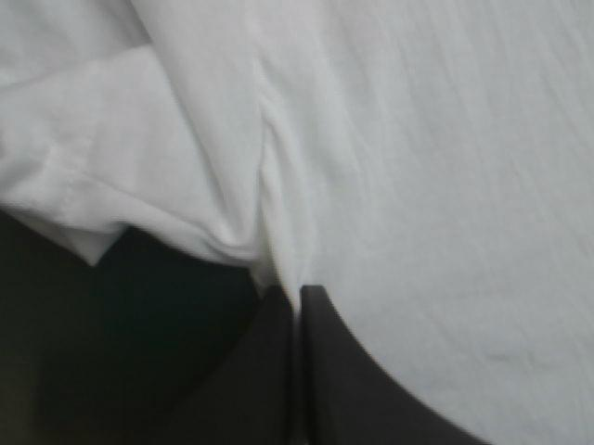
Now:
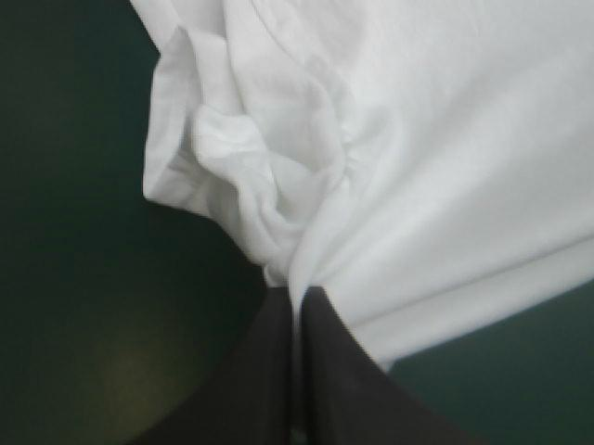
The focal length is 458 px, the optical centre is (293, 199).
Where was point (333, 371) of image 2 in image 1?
on the gripper
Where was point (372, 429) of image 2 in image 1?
on the gripper
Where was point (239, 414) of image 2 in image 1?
on the gripper
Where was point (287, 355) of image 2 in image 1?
on the gripper
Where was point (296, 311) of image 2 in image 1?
on the gripper
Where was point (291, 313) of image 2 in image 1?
on the gripper
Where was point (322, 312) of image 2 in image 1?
on the gripper
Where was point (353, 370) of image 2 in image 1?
on the gripper
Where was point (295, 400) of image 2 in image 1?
on the gripper
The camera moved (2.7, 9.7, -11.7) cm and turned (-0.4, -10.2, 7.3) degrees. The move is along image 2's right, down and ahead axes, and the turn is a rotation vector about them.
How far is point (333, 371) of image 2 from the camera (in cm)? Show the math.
In image 1: it moves with the camera, so can't triangulate
Estimated depth ≈ 7.8 cm
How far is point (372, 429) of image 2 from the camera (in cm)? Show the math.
In image 1: it moves with the camera, so can't triangulate
Estimated depth ≈ 6.0 cm
